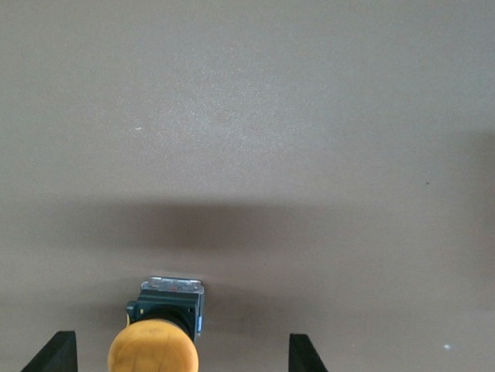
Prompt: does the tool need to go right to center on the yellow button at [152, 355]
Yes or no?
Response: no

